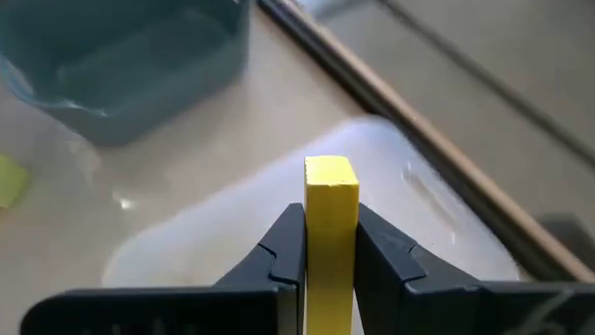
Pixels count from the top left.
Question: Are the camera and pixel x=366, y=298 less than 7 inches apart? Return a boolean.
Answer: True

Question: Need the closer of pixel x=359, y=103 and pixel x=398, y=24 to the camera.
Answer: Checking pixel x=359, y=103 against pixel x=398, y=24, the one with less depth is pixel x=359, y=103.

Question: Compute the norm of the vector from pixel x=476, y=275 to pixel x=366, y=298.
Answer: Taking depth into account, pixel x=476, y=275 and pixel x=366, y=298 are 6.0 inches apart.

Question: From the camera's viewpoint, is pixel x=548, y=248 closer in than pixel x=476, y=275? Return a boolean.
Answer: False

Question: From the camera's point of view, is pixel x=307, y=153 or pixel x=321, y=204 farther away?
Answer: Between pixel x=321, y=204 and pixel x=307, y=153, the object deeper in the scene is pixel x=307, y=153.

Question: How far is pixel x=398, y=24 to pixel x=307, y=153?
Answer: From pixel x=398, y=24 to pixel x=307, y=153 it is 54.3 inches.

